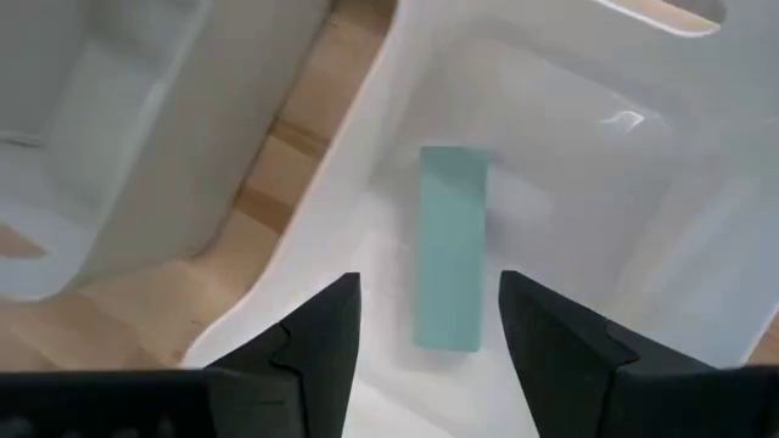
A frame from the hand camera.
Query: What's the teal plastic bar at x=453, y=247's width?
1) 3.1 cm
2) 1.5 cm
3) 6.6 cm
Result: 1
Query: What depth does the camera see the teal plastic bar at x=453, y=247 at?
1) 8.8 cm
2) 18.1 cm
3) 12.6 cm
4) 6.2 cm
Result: 2
